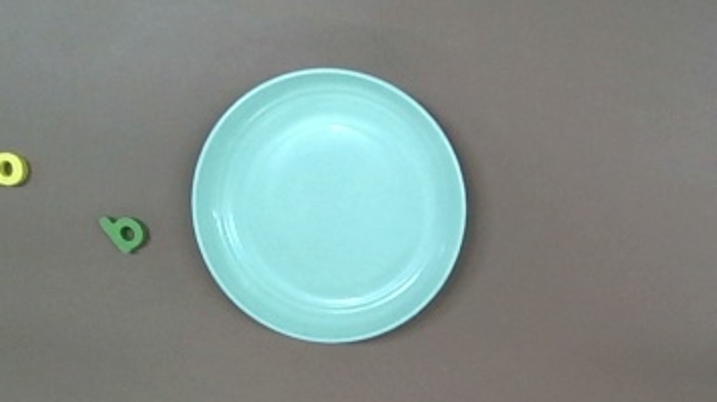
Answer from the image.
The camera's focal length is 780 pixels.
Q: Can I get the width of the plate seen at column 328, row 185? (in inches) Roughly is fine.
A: 8 inches
